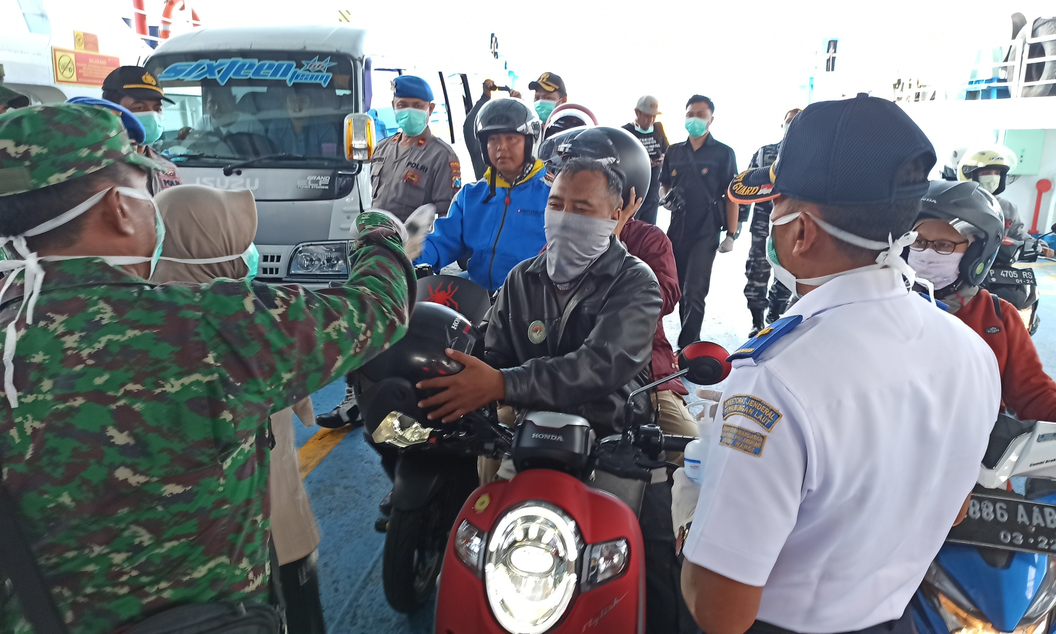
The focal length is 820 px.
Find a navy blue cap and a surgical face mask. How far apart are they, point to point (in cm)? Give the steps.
Navy blue cap: pixel (843, 156), depth ≈ 108.3 cm
Surgical face mask: pixel (836, 232), depth ≈ 111.4 cm
Offset in the image plane ≈ 9.7 cm
Depth offset = 111.4 - 108.3 = 3.1 cm
Distance = sqrt(offset in the image plane^2 + depth offset^2) = sqrt(9.7^2 + 3.1^2) = 10.2 cm
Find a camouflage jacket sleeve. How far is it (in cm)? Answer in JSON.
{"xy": [311, 322], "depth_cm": 121.8}
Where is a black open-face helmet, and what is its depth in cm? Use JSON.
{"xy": [414, 364], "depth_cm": 154.3}
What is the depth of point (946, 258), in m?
1.834
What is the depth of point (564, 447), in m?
1.458
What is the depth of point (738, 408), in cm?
106.1
